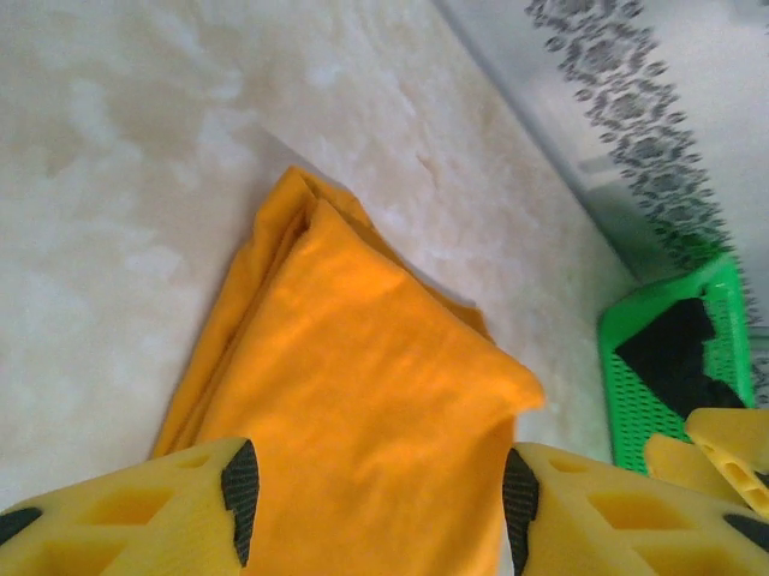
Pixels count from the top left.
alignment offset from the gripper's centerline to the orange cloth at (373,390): 0.4 cm to the left and 7.8 cm down.
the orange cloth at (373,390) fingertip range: 14.6 cm.
